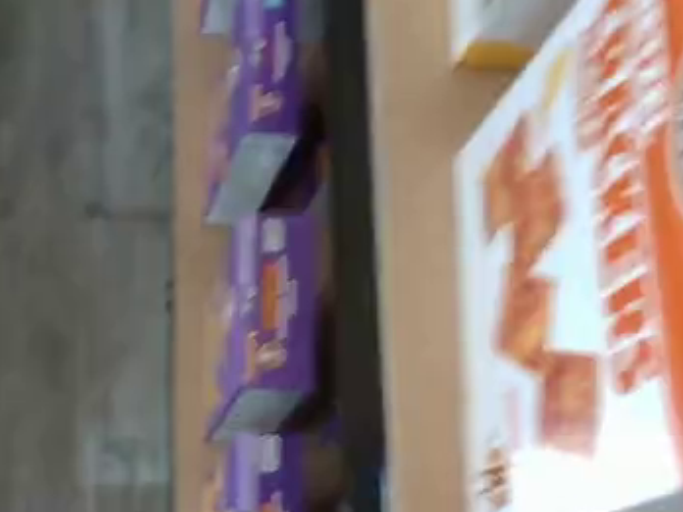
| the point at (417, 124) vs the point at (224, 246) farther | The point at (224, 246) |
| depth reading for the point at (28, 410) | 106.0 centimeters |
| nearer item, the point at (403, 204) vs the point at (154, 373) | The point at (403, 204) |
| the point at (34, 469) z distance from camera | 104.3 centimeters |
| true distance the point at (34, 469) to the point at (224, 246) | 26.7 centimeters |
| camera depth of the point at (177, 491) | 101.3 centimeters |
